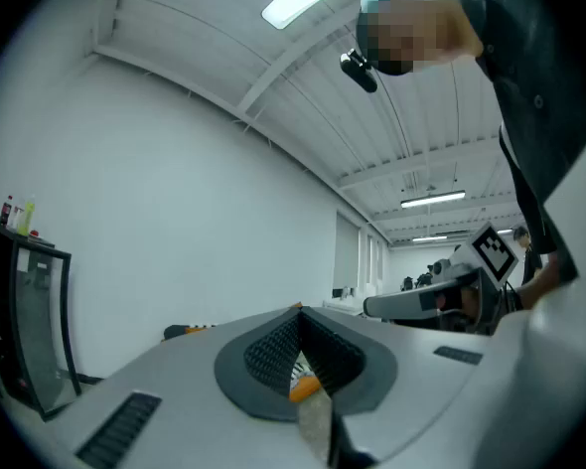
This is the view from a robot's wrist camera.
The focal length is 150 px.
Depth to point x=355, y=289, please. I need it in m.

approx. 3.44 m

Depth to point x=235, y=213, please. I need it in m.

approx. 1.39 m

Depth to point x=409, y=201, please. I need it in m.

approx. 2.25 m

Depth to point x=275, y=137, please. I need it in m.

approx. 1.59 m

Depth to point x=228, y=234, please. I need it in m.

approx. 1.32 m

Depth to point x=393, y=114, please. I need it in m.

approx. 1.18 m

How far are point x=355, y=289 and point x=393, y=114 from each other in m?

approx. 3.55 m

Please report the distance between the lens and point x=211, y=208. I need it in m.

approx. 1.23 m

